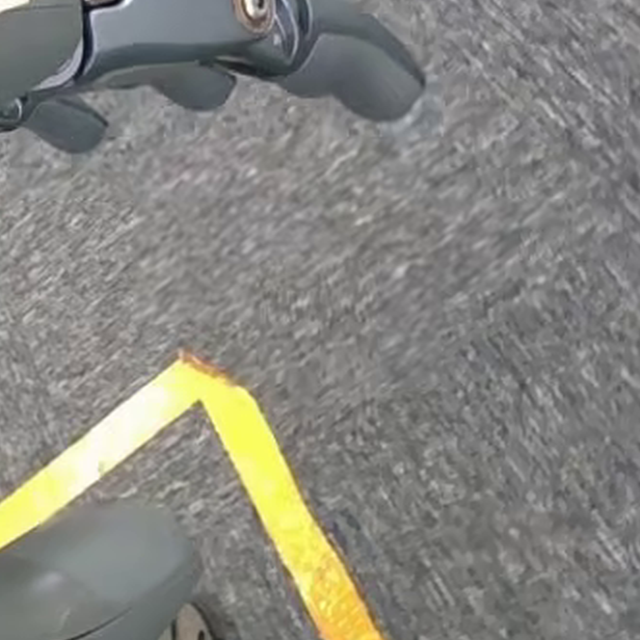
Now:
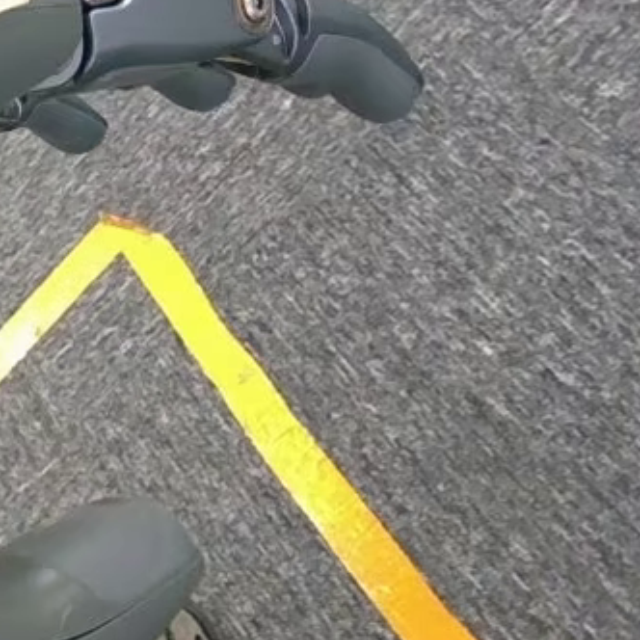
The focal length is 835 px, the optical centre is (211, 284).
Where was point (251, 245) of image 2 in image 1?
[346, 424]
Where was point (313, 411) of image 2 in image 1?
[393, 626]
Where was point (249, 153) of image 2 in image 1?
[352, 318]
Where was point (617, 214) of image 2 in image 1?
out of view
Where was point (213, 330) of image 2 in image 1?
[292, 510]
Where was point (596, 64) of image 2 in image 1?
out of view
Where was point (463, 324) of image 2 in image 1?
[574, 566]
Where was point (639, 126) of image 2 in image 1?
out of view
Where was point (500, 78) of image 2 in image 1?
out of view
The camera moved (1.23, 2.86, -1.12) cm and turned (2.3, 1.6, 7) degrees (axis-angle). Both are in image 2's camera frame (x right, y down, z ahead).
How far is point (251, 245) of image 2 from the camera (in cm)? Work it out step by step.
In image 1: (346, 424)
Lens distortion: small
Corrected for the turn = (346, 424) rotated by (-2.3, -1.6, -7) degrees = (341, 442)
Parallax in y = 442 - 245 = 197 px
Pixels from centre = 442 - 284 = 158 px
Depth = (focal length · move down - pixels from centre · move ahead) / parallax = (835 · 2.86 - 158 · (-1.12)) / 197 = (2388.1 - (-176.96)) / 197 = 2565.06 / 197 = 13.0 cm
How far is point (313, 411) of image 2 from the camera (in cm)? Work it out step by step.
In image 1: (393, 626)
Lens distortion: small
Corrected for the turn = (393, 626) rotated by (-2.3, -1.6, -7) degrees = (414, 640)
Parallax in y = 640 - 411 = 229 px
Pixels from centre = 640 - 284 = 356 px
Depth = (focal length · move down - pixels from centre · move ahead) / parallax = (835 · 2.86 - 356 · (-1.12)) / 229 = (2388.1 - (-398.72)) / 229 = 2786.82 / 229 = 12.2 cm
